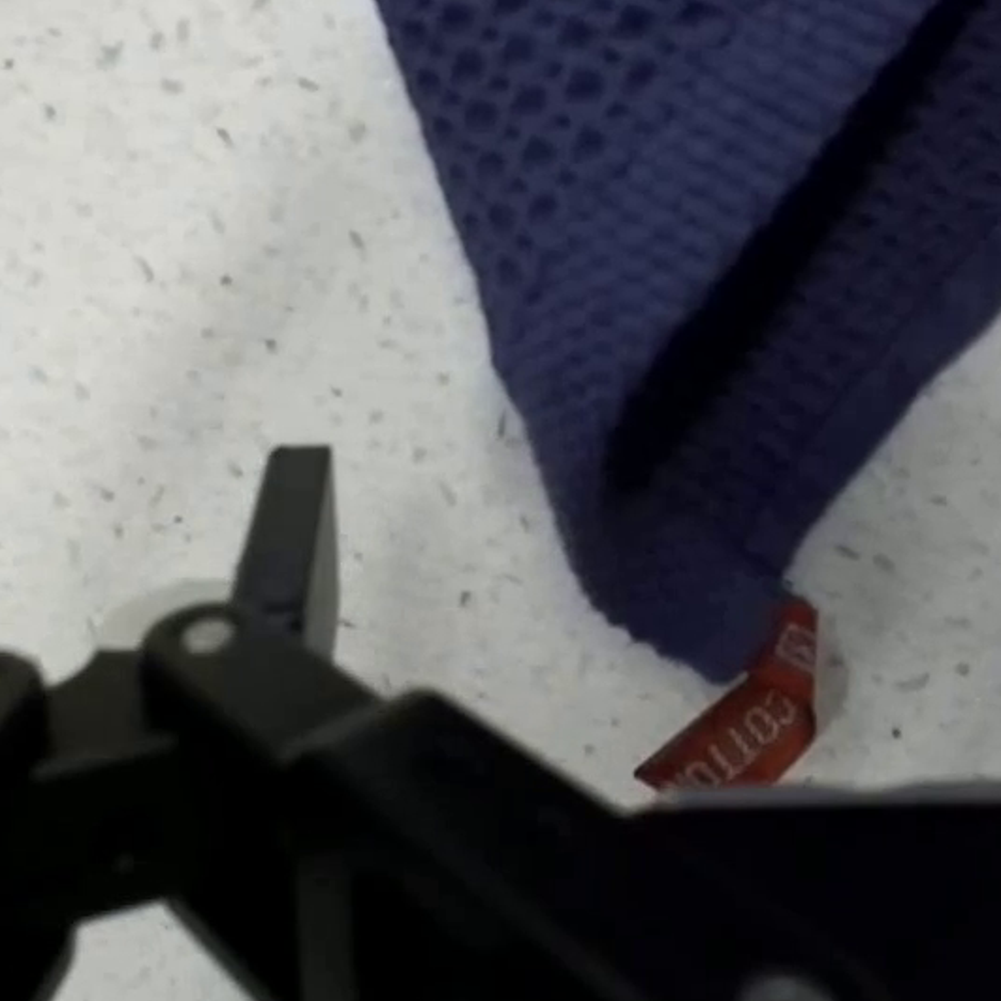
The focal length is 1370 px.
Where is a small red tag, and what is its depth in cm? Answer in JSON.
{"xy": [746, 721], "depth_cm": 19.0}
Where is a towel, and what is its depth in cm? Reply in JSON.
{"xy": [584, 51], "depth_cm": 15.0}
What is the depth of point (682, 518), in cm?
18.2
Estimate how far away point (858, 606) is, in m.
0.19
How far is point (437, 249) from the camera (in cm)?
18.5
